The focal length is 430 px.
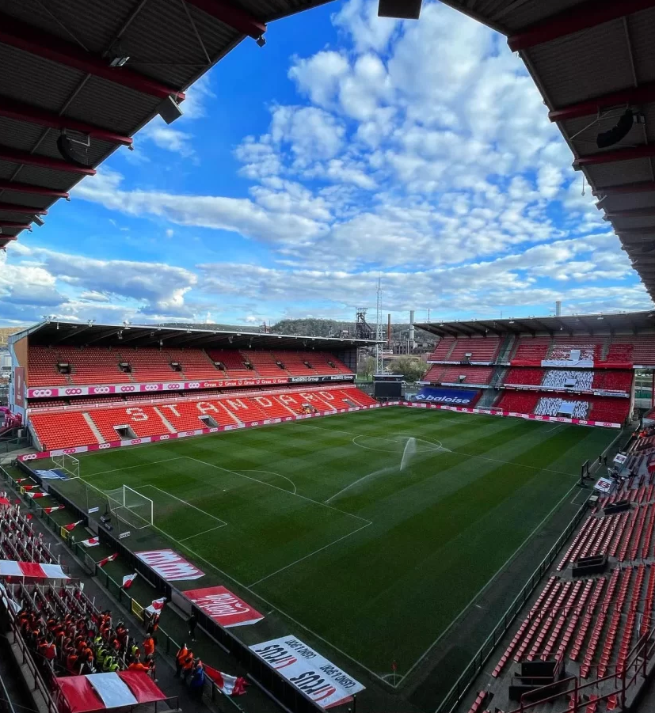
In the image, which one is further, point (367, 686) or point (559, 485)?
point (559, 485)

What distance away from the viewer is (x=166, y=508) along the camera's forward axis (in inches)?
762

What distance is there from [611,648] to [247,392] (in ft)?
128

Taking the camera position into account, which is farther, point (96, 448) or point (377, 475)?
point (96, 448)

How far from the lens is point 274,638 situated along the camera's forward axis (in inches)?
439

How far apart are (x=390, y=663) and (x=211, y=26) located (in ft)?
42.9

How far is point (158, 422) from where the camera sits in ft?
112

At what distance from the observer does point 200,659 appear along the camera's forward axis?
10.4 metres

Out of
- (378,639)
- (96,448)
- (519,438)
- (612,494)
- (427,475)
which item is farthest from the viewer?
(519,438)

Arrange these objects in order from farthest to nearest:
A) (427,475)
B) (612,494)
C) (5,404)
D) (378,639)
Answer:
(5,404), (427,475), (612,494), (378,639)

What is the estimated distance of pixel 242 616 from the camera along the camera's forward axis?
11776 millimetres

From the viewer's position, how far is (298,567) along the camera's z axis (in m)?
14.5

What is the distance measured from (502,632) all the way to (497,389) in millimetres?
42830

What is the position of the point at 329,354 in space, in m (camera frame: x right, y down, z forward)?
(0.34, -0.27, 59.16)

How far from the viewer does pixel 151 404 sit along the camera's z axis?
36.5 metres

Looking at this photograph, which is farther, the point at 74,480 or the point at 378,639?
the point at 74,480

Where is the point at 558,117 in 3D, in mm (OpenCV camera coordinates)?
(3766, -3888, 6814)

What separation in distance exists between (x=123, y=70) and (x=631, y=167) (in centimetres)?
931

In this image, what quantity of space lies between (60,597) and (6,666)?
15.2 feet

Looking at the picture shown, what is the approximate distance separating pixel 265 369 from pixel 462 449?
82.1ft

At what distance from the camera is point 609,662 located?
821 cm

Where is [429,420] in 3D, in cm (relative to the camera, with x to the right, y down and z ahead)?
(1020, 645, 4235)

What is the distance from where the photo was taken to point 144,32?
548cm
